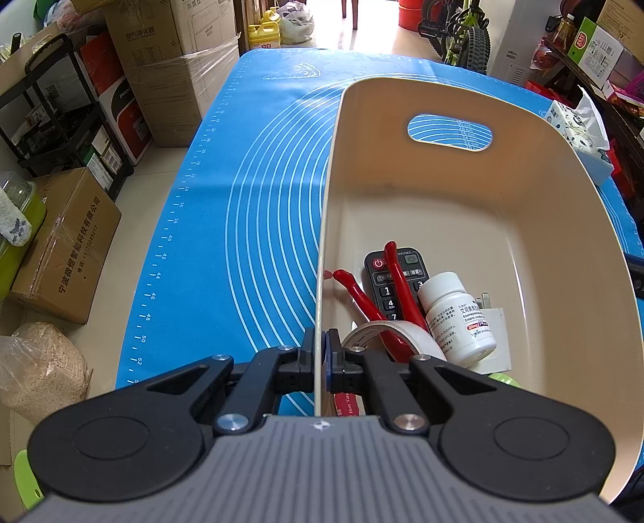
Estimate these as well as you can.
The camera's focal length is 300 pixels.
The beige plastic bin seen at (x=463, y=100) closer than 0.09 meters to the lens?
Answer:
Nope.
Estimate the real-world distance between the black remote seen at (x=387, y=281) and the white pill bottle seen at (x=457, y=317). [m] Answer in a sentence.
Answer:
The real-world distance between the black remote seen at (x=387, y=281) and the white pill bottle seen at (x=457, y=317) is approximately 0.07 meters.
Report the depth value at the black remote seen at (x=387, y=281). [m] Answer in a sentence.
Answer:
The camera sees the black remote seen at (x=387, y=281) at a depth of 0.22 meters.
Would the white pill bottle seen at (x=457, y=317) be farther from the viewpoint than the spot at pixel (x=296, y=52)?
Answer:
Nope.
